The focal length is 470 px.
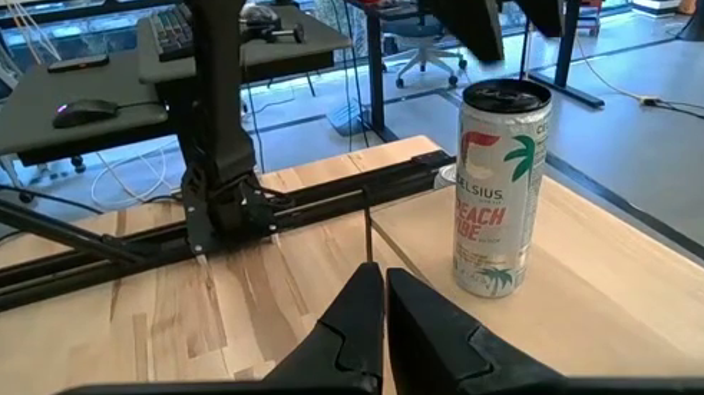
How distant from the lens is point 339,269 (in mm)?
620

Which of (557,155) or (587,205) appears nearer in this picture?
(587,205)

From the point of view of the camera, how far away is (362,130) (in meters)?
2.859

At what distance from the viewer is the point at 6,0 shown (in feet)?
8.864

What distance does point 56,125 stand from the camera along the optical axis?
37.03 inches

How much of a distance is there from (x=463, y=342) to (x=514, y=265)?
0.965 feet

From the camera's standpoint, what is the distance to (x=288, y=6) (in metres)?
1.377

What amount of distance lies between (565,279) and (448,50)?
3.462 metres

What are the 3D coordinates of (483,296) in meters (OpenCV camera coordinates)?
(0.103, 0.078, 0.363)

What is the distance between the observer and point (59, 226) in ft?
1.903

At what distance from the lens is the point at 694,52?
141.81 inches

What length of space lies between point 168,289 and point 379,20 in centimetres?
223.2

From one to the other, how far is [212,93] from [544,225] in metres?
0.375

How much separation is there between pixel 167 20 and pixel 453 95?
7.789 feet

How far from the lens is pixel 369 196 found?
2.432 ft

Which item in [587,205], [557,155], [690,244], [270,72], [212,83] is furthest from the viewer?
[557,155]

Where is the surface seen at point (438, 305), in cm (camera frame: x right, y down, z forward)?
(1.5, 1.9, 8.1)

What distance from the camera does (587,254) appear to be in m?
0.392

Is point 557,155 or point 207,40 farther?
point 557,155

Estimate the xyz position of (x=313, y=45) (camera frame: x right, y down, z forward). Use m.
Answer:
(-0.086, -0.340, 1.039)

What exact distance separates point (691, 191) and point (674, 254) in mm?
2167

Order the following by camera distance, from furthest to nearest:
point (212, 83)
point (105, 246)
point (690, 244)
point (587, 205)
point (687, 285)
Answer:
point (690, 244) → point (105, 246) → point (212, 83) → point (587, 205) → point (687, 285)
